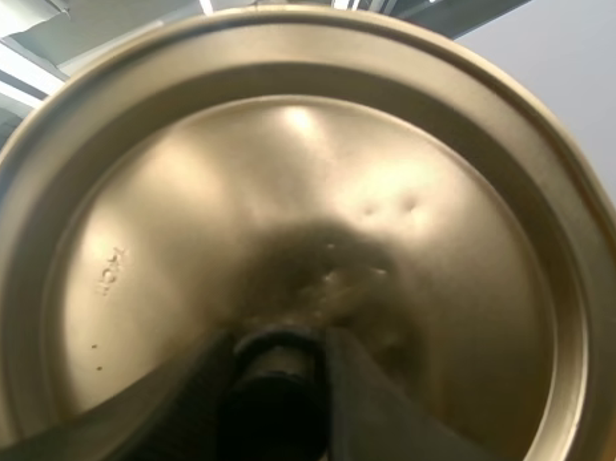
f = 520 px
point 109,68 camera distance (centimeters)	14.7
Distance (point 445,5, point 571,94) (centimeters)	461.4
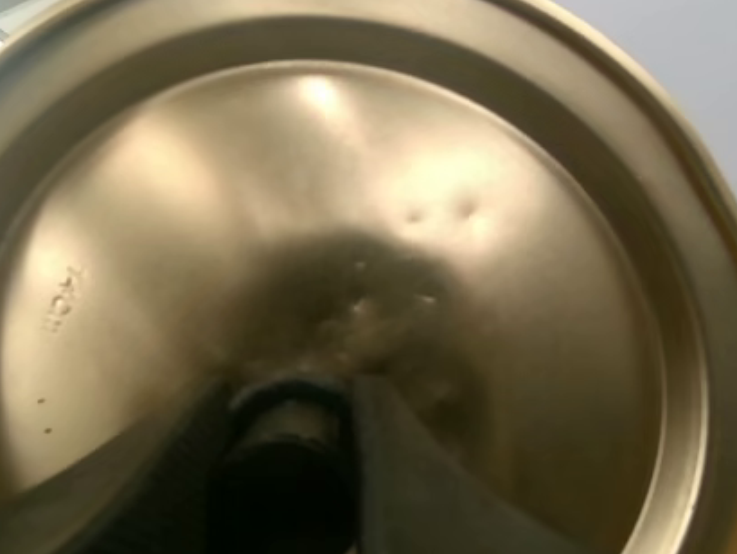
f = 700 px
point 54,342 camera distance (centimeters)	15.2
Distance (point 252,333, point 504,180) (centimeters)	6.3
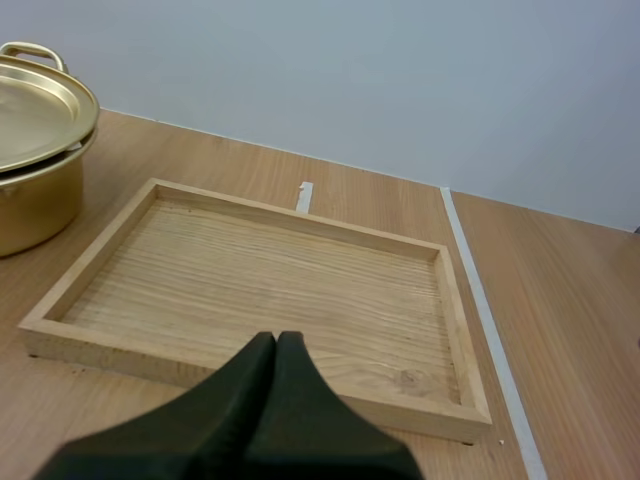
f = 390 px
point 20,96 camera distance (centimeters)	28.4
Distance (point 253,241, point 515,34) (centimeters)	31.7
